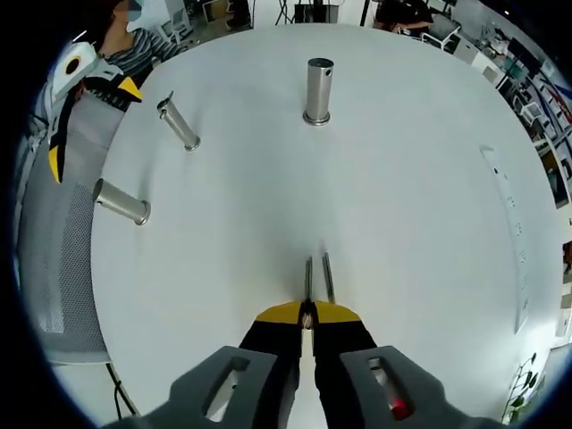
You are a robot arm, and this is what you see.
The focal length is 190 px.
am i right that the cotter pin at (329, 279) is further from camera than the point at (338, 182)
no
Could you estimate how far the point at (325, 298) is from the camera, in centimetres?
approx. 12.2 centimetres
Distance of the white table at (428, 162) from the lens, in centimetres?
approx. 15.2 centimetres
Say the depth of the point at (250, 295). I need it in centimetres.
approx. 12.3 centimetres
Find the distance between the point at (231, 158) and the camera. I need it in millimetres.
approx. 154 millimetres
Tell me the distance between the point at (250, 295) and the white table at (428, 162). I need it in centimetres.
approx. 20.1 centimetres
